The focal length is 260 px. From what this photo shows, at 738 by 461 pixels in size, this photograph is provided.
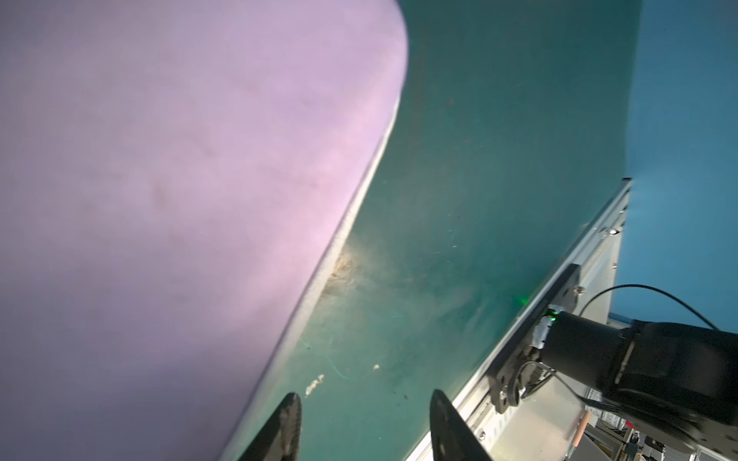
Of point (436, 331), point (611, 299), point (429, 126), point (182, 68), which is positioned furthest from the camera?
point (611, 299)

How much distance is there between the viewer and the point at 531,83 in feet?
0.62

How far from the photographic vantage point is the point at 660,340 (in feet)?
0.74

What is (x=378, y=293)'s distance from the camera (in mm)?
149

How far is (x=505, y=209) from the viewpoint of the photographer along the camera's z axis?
0.21 meters

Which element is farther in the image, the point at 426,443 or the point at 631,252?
the point at 631,252

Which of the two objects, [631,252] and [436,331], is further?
[631,252]

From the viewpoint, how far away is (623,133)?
341 mm

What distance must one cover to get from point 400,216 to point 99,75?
12.2 cm

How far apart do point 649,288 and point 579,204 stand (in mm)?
304

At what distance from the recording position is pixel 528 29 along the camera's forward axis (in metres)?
0.17

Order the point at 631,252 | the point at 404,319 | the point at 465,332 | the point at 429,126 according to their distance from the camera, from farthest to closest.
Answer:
the point at 631,252 > the point at 465,332 > the point at 404,319 > the point at 429,126

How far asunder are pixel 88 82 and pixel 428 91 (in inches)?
5.15

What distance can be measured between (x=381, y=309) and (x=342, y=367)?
0.122 ft

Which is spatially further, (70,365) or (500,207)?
(500,207)

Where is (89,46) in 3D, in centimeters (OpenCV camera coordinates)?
(-7.1, -4.7, 6.6)

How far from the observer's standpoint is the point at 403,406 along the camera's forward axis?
0.19m

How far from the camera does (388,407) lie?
18.1 centimetres

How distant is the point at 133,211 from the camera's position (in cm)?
7.7

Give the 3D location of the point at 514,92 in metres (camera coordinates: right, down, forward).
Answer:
(0.105, -0.098, 0.180)

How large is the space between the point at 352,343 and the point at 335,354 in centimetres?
1.1

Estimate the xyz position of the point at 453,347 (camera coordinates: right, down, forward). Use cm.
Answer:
(7.4, 8.2, 21.5)

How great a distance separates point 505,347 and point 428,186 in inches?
8.21
